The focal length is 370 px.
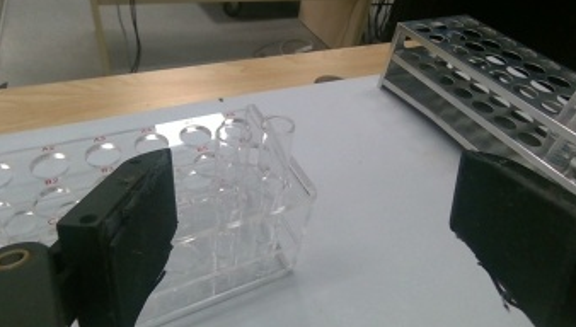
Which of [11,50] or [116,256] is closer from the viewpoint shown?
[116,256]

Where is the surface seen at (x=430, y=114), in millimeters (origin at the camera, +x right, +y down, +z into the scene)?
(137, -47, 361)

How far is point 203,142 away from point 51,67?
5.579 feet

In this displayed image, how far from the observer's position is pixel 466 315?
226 mm

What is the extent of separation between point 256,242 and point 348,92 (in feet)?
0.79

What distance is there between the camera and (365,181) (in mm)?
301

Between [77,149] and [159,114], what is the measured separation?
5.71 inches

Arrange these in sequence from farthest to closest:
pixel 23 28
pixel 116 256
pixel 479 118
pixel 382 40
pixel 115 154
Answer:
pixel 23 28, pixel 382 40, pixel 479 118, pixel 115 154, pixel 116 256

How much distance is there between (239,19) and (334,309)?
2.19 metres

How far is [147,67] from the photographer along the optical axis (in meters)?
1.64

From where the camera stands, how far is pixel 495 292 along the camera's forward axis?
0.794 feet

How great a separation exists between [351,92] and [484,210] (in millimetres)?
321

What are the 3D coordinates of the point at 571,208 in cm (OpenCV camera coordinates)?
(5.1, 0.8, 6.7)

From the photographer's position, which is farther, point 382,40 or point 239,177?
point 382,40

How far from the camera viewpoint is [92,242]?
0.203ft

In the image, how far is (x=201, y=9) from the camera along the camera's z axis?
220.7 centimetres

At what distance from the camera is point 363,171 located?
30.9 cm

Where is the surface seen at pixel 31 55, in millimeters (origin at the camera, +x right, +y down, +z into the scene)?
(-1132, -478, 1584)

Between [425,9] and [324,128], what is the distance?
1.22 metres

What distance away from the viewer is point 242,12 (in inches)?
88.37

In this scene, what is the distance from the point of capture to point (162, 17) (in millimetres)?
2052

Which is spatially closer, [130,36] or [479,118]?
[479,118]

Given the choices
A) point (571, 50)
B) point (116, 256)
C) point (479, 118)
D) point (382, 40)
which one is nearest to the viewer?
point (116, 256)
